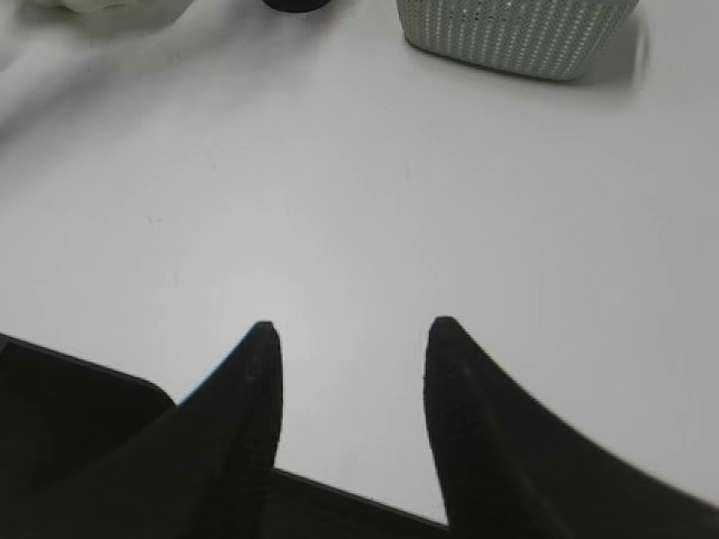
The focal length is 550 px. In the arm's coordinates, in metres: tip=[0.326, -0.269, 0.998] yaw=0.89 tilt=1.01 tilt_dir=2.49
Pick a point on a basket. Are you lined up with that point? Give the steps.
Basket: at (517, 27)
Going straight down, the gripper lands at: (369, 511)
Offset right in the picture ≈ 0.122 m
Offset up in the picture ≈ 0.326 m
Picture right, in the arm's axes = (cos(yaw), sin(yaw)) = (cos(0.89), sin(0.89)) = (0.629, 0.777)
Picture up, in the arm's axes = (-sin(yaw), cos(yaw)) = (-0.777, 0.629)
Move = offset right · picture right + offset up · picture up = 0.122 · (0.629, 0.777) + 0.326 · (-0.777, 0.629) = (-0.177, 0.300) m
New position = tip + move = (0.326, -0.269) + (-0.177, 0.300) = (0.149, 0.031) m
Distance to move = √((-0.177)² + 0.300²) = 0.348 m
Lined up (within 0.02 m)? 0.348 ≥ 0.02, so no
